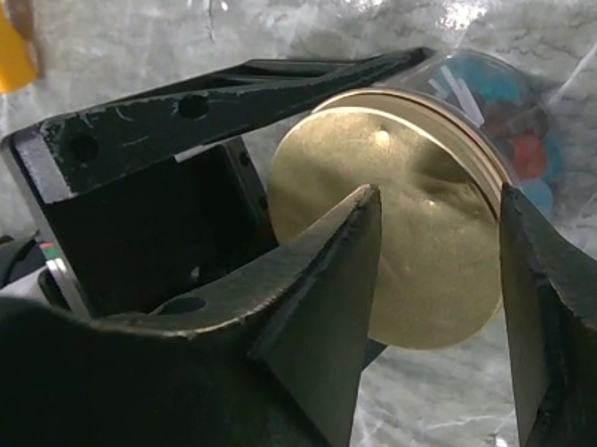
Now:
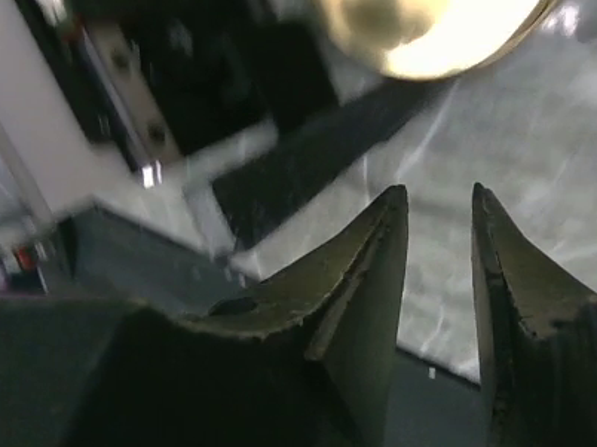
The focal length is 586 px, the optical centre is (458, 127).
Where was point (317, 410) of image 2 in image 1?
on the gripper
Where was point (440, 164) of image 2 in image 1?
hidden
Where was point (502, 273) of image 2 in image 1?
on the gripper
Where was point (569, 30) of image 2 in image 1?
hidden
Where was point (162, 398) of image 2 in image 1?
on the gripper
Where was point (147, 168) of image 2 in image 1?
hidden
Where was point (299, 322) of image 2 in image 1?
on the gripper
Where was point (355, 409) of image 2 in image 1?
on the gripper
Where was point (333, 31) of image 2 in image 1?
hidden
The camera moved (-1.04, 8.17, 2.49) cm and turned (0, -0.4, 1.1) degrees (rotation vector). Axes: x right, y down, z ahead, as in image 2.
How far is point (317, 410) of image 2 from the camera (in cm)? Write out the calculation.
Match in image 1: it moves with the camera, so can't triangulate
Estimated depth ≈ 7.2 cm
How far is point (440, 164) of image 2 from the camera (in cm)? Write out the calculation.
Match in image 1: hidden, so can't triangulate
Estimated depth ≈ 25.7 cm
